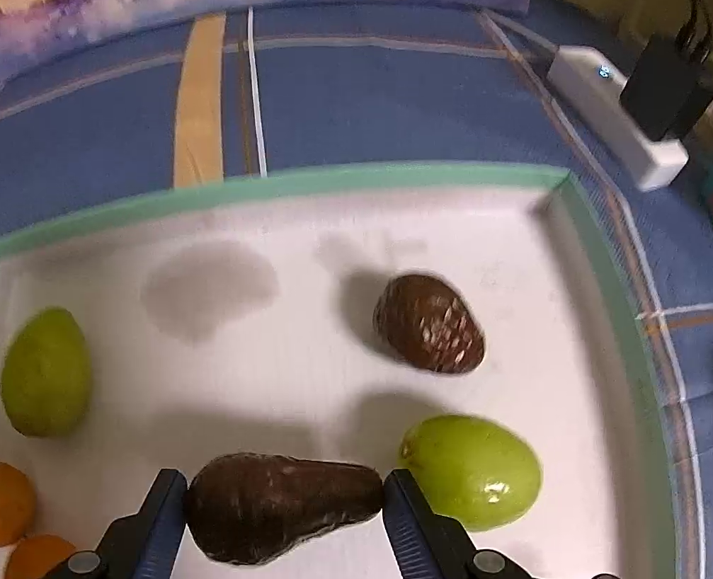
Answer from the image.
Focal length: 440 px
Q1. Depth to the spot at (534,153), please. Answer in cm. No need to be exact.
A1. 24 cm

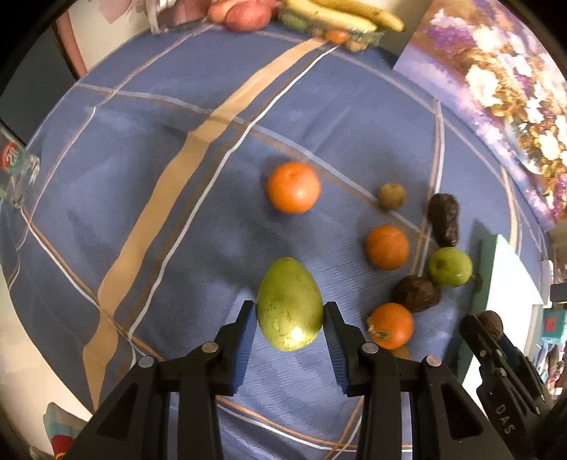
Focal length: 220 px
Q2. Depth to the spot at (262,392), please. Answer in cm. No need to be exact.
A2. 14 cm

